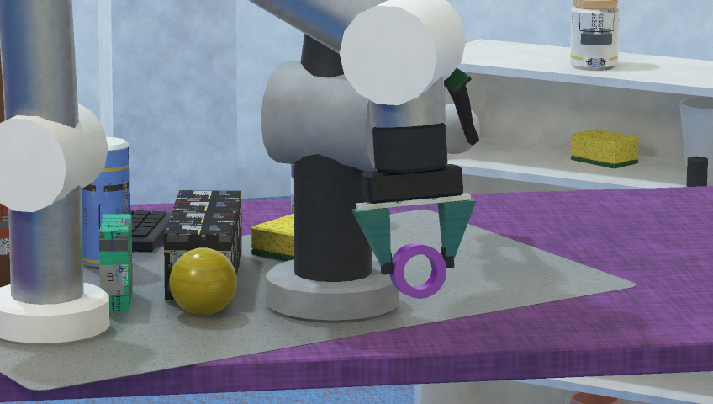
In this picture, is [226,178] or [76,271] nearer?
[76,271]

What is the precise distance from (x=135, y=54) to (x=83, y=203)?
216.7cm

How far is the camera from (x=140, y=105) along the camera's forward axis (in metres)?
4.769

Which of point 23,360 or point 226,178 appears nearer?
point 23,360

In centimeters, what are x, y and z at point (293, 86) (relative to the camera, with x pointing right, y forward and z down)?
(-6.2, 240.4, -11.3)

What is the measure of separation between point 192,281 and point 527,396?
61.68 inches

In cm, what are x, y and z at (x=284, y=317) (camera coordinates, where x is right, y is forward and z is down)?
(-7.1, 243.5, 11.4)

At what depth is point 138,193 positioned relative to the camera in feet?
15.774

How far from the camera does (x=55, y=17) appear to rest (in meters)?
2.295

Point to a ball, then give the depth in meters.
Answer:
(203, 281), 2.405 meters

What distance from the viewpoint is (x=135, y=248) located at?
2685 mm

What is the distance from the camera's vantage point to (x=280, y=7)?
87.72 inches

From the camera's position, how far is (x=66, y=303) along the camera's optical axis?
2.352 meters

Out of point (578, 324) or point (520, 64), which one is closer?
point (578, 324)

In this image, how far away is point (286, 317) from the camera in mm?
2436

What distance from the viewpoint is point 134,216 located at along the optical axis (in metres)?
2.772

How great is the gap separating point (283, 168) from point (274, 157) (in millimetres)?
3727

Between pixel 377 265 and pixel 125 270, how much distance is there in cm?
25.5
